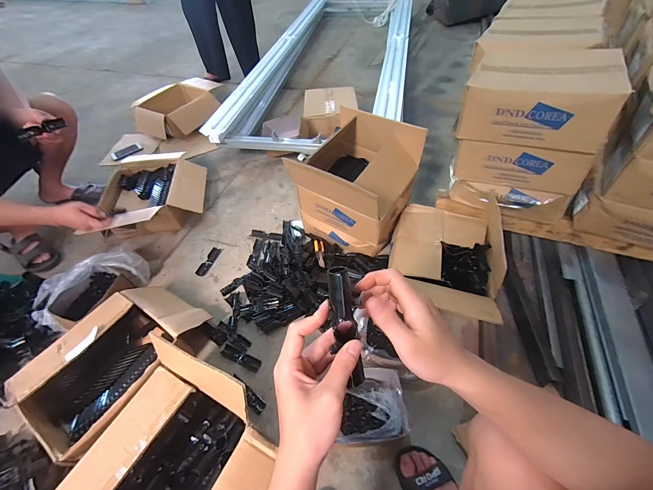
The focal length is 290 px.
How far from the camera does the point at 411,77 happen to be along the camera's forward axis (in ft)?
6.13

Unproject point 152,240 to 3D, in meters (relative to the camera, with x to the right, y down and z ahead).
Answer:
(-0.682, -0.018, 1.149)

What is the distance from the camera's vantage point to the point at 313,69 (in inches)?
84.74

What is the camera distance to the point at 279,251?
1.08 metres

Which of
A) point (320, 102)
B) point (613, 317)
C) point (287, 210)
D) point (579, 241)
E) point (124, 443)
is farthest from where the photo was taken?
point (320, 102)

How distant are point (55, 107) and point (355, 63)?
5.723 ft

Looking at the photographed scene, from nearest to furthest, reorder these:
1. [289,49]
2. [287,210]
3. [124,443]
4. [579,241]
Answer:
1. [124,443]
2. [579,241]
3. [287,210]
4. [289,49]

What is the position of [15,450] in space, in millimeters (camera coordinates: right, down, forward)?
(-761, 502, 720)

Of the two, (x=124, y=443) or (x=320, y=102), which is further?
(x=320, y=102)

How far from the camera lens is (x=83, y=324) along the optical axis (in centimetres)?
80.5

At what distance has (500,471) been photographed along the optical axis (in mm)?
347

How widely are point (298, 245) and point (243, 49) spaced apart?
149.9 centimetres

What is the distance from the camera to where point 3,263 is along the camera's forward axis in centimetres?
120.9

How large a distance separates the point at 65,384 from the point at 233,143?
1.07 meters

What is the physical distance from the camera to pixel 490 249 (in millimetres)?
904

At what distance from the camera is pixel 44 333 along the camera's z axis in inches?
36.24

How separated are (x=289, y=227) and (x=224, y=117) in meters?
0.65

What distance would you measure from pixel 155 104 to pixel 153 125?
0.19 metres

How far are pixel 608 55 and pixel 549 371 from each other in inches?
32.22

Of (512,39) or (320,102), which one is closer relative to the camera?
(512,39)

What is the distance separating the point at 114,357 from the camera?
86.7cm

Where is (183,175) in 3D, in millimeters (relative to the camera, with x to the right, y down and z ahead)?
(-596, -291, 1222)

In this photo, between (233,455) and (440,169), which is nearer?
(233,455)
